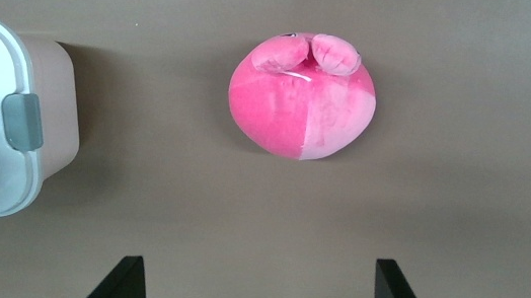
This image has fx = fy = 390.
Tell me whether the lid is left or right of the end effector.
left
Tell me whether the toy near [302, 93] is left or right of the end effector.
right
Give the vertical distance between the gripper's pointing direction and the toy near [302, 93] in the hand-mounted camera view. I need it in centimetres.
6.3 up
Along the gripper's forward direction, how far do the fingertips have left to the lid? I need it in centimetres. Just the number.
28.1
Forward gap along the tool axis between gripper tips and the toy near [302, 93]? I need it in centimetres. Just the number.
28.6
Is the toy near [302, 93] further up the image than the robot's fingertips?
yes
